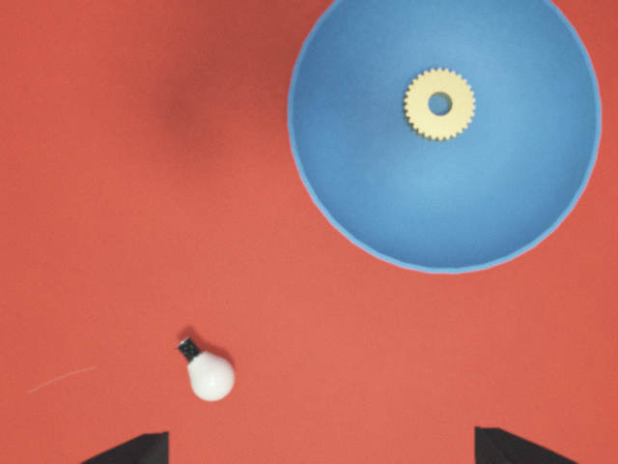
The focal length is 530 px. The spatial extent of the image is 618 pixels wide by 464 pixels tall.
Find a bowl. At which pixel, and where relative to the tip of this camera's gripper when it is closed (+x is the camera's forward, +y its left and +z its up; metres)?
[465,175], offset (0.234, -0.103, 0.090)

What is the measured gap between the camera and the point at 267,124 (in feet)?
1.183

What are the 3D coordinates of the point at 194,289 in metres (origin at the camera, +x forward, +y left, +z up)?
(0.359, 0.076, -0.038)

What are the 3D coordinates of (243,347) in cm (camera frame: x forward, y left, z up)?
(35.8, 4.3, -7.7)

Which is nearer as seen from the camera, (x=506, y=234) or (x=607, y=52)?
(x=506, y=234)

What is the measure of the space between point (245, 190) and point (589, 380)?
10.56 inches

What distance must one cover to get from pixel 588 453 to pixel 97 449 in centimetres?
33.1

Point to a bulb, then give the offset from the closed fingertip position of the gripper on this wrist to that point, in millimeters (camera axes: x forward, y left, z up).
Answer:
(207, 371), offset (210, 66, -35)

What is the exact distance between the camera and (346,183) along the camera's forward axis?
344mm

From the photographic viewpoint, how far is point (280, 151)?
360mm

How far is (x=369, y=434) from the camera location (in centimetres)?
35.6

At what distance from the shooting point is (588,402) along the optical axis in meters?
0.356

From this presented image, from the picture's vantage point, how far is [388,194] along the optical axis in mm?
354

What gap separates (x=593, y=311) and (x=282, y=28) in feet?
0.944

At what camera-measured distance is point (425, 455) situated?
1.168ft

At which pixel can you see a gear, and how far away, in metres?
(444, 90), 0.345 metres

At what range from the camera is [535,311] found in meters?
0.358

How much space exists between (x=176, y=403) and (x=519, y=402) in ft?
0.761
